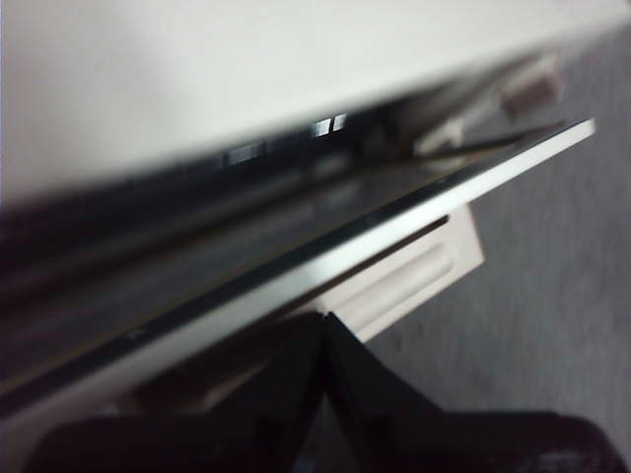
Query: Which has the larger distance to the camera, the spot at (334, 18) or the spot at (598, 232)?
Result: The spot at (598, 232)
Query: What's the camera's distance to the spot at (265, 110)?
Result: 12.8 cm
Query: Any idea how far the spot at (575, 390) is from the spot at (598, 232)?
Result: 16.6 cm
